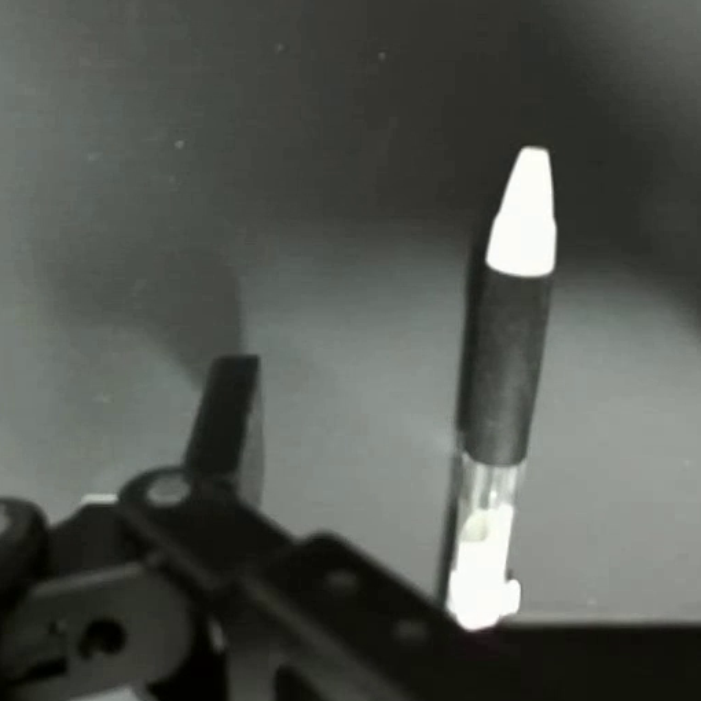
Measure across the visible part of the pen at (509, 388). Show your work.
Physical size ≈ 1.4 cm
Edge pixels: (457, 383), (538, 391)
Size in pixels = √((538 − 457)² + (391 − 383)²) = 81 px
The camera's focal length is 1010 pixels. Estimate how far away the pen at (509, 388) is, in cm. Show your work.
Distance = focal length × physical size ÷ size in pixels = 1010 × 1.4 ÷ 81 = 17.5 cm
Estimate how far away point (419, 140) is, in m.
0.160
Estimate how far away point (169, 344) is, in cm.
17.1
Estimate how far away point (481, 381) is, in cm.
17.3
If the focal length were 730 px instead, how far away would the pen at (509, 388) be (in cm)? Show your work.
Distance = focal length × physical size ÷ size in pixels = 730 × 1.4 ÷ 81 = 12.6 cm
